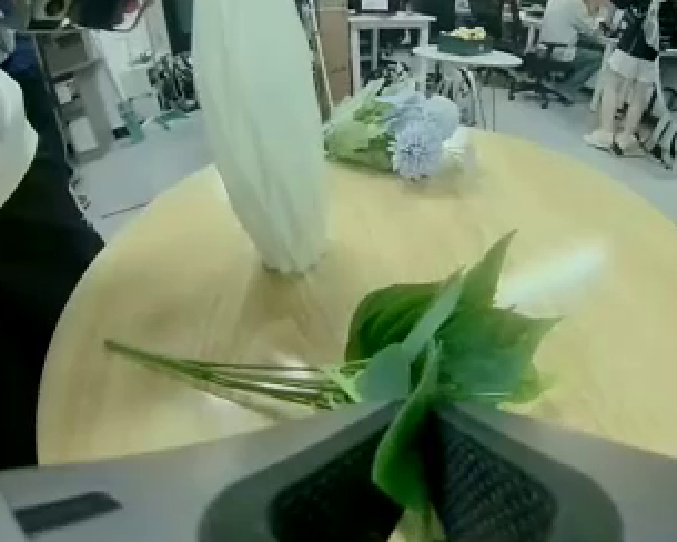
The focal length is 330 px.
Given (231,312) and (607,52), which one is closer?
(231,312)

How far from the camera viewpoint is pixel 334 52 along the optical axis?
1.908m

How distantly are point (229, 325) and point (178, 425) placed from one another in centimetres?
7.5

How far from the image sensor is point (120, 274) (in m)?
0.306

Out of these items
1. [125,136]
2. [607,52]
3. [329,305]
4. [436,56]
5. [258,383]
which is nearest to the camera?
[258,383]

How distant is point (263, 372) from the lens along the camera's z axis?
0.712 ft

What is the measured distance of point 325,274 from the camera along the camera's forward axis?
0.265m

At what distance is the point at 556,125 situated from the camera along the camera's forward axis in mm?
2203

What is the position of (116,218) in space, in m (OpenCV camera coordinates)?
(-1.395, -0.294, 2.002)

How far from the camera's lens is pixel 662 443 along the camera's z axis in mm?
127

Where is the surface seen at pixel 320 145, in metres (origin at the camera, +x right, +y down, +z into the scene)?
(-0.014, -0.083, 0.218)

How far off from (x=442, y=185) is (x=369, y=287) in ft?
0.518

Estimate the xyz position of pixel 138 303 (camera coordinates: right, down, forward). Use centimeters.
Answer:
(-16.7, 2.8, 27.6)

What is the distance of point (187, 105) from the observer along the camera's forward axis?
3103mm

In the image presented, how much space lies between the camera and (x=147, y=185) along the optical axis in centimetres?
219.9

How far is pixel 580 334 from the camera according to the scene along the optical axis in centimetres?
19.0

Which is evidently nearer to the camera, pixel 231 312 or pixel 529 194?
pixel 231 312

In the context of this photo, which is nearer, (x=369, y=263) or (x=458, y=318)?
(x=458, y=318)

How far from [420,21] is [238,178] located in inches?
93.25

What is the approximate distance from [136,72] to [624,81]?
403.1 centimetres

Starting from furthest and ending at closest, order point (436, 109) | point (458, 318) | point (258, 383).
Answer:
point (436, 109), point (258, 383), point (458, 318)

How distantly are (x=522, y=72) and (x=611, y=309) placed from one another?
146.22 inches

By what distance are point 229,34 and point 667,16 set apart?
247.7 centimetres
